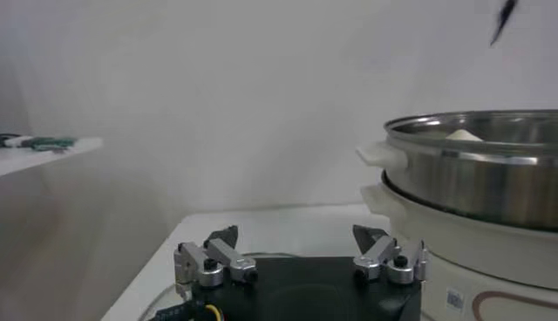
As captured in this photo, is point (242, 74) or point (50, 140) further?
point (242, 74)

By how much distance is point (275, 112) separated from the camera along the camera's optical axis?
2.184 feet

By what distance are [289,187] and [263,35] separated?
1.154 ft

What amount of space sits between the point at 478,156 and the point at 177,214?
0.668m

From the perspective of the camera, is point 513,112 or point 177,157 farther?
point 177,157

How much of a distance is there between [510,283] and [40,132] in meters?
0.920

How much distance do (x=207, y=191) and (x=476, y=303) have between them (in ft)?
1.909

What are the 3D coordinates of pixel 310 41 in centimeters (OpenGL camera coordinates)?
(6.9, 26.9, -62.5)

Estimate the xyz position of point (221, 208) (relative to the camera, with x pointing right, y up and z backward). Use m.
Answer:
(-0.145, -0.108, -0.730)

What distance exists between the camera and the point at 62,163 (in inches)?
27.94

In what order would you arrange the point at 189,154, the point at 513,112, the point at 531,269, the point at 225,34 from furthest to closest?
the point at 189,154 > the point at 225,34 > the point at 513,112 > the point at 531,269

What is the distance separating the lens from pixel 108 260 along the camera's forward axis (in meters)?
0.781

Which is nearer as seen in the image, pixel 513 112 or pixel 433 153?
pixel 433 153

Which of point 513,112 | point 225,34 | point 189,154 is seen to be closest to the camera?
point 513,112

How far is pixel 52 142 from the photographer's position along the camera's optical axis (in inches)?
18.87

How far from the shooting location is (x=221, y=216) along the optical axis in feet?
2.271

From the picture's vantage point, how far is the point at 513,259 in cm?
25.3

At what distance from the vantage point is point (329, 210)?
678mm

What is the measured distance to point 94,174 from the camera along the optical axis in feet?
2.350

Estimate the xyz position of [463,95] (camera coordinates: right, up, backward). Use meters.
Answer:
(0.416, 0.157, -0.645)

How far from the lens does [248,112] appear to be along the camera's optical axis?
0.667 metres

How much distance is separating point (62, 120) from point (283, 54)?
55.1cm

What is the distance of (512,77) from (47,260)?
1.255 meters
